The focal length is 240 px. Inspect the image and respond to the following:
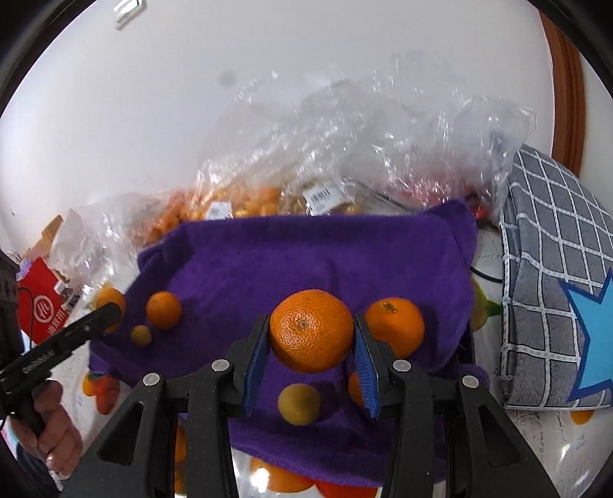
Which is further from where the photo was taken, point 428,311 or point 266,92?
point 266,92

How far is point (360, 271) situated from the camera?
214mm

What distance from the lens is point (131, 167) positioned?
0.399 meters

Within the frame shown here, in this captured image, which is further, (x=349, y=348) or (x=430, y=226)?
(x=430, y=226)

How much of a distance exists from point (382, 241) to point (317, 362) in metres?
0.153

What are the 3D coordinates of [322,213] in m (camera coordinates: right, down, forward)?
(0.013, -0.053, 0.264)

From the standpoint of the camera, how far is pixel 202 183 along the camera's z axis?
346mm

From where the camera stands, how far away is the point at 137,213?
316 millimetres

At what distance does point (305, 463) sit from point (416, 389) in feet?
0.234

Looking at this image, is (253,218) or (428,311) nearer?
(428,311)

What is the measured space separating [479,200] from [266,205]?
25.9 centimetres

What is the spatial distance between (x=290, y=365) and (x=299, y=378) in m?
0.061

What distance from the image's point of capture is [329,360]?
97 millimetres

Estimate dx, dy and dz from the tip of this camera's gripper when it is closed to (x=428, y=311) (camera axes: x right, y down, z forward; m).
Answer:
(0.090, 0.002, 0.034)

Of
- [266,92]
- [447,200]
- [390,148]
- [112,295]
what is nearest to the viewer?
[112,295]

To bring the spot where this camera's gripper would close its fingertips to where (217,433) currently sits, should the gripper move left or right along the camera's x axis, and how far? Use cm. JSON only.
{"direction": "left", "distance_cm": 2.6}

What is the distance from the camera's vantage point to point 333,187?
0.274 meters

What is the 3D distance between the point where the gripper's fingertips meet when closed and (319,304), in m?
0.029

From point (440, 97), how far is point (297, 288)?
0.248 meters

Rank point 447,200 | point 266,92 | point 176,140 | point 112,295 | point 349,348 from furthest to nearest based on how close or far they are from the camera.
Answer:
point 176,140
point 266,92
point 447,200
point 112,295
point 349,348

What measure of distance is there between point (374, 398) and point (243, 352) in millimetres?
52

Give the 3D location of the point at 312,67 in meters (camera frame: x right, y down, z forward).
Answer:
(0.002, -0.290, 0.267)

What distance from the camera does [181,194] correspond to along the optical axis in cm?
38.9

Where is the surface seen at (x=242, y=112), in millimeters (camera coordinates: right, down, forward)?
(-101, -218, 288)

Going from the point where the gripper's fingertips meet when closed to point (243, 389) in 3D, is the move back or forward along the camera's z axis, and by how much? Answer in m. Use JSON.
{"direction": "back", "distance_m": 0.061}

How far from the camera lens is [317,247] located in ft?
0.807

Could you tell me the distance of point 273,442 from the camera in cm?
9.4
